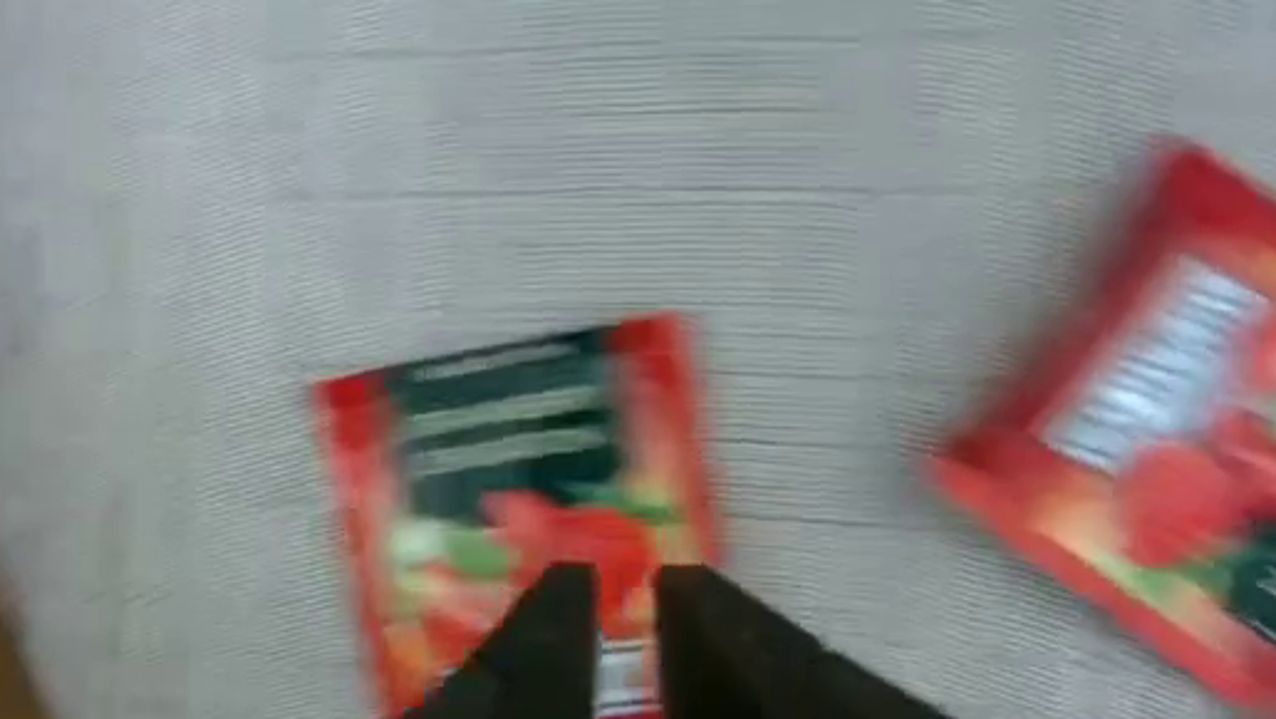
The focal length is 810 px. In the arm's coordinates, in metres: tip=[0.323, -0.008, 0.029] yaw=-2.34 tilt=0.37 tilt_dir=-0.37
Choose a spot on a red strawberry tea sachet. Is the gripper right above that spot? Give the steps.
Red strawberry tea sachet: pixel (519, 464)
Where the gripper would land: (633, 547)
Gap right in the image: about -0.020 m
Gap up in the image: about 0.014 m
Image right, in the arm's axes = (cos(yaw), sin(yaw)) = (cos(-2.34), sin(-2.34)) = (-0.696, -0.718)
Image up, in the arm's axes = (-sin(yaw), cos(yaw)) = (0.718, -0.696)
Move = gap right * image right + gap up * image up = -0.020 * (-0.696, -0.718) + 0.014 * (0.718, -0.696) = (0.024, 0.005) m
Target = tip + move = (0.323, -0.008) + (0.024, 0.005) = (0.347, -0.003) m
Distance to move = sqrt(0.024^2 + 0.005^2) = 0.025 m
Lined up (within 0.02 m)? 0.025 >= 0.02, so no
